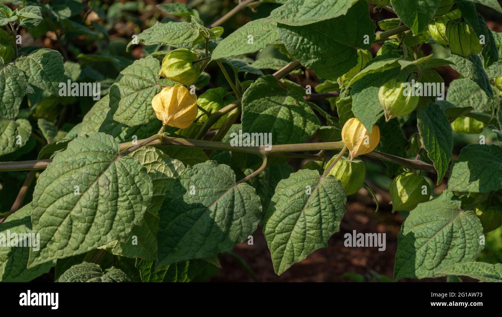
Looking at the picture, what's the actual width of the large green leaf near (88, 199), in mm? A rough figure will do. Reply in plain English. It measures about 74 mm.
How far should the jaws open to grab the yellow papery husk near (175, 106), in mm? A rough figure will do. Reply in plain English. Maybe 32 mm.
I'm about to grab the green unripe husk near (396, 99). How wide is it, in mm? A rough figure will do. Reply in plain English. 27 mm wide.
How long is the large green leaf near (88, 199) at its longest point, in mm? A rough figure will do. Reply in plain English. I'd guess 105 mm.
